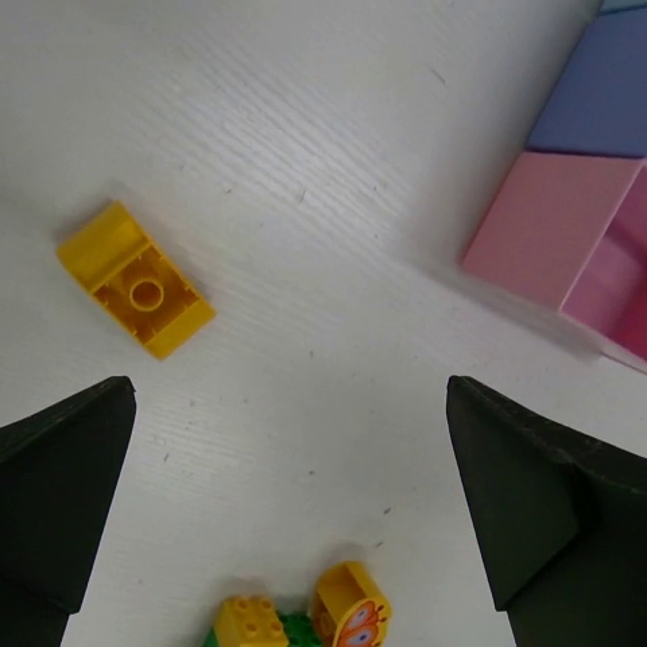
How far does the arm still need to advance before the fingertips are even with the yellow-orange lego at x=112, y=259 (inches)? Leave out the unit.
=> 2.5
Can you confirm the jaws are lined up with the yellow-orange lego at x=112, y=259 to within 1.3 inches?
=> no
